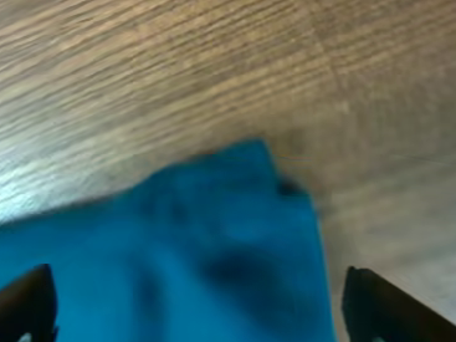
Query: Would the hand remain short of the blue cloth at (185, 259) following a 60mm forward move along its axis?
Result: Nope
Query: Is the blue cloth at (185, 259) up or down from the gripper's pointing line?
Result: Down
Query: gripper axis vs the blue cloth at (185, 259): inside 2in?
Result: Yep
